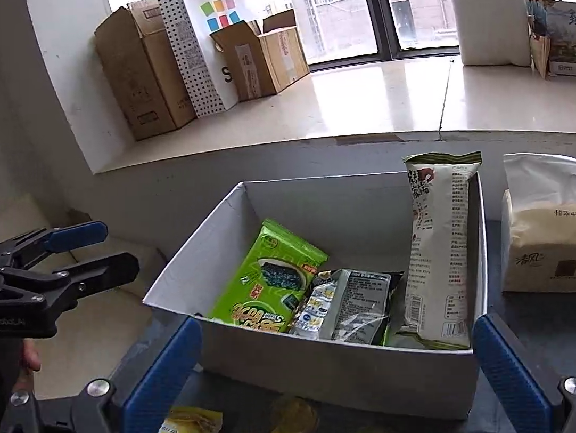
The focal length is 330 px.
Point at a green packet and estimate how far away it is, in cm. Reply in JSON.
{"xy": [264, 293], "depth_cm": 31.5}
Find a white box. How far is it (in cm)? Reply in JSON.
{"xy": [355, 216], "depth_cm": 37.8}
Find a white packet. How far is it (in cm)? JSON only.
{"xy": [435, 296], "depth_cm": 27.4}
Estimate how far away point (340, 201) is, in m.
0.373
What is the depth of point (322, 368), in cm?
21.9
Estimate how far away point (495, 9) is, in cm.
51.0
